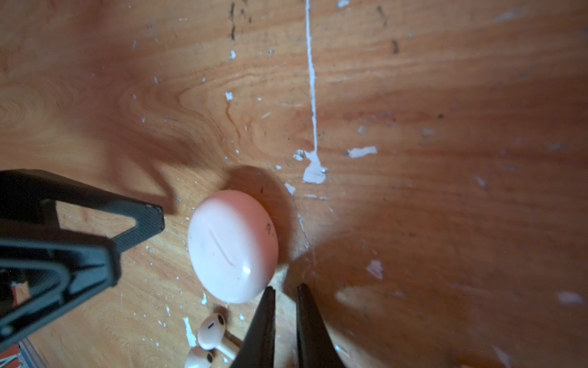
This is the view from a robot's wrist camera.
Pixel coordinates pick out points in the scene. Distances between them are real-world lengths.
Find the distance between the point at (136, 258) and the point at (423, 239).

Looks like 20.0 centimetres.

What's the distance from my viewpoint to the point at (203, 275)?

9.3 centimetres.

How far away does the point at (423, 239) sit from the point where this was shot?

Roughly 7.3 centimetres from the viewpoint.

Please tell me the depth of the point at (291, 278) as seen from the camera.

10.0 centimetres, roughly.

What's the camera's distance to the point at (389, 331)?

Maybe 8.1 centimetres.

Farther one, the point at (364, 278) or the point at (136, 258)?

The point at (136, 258) is farther.

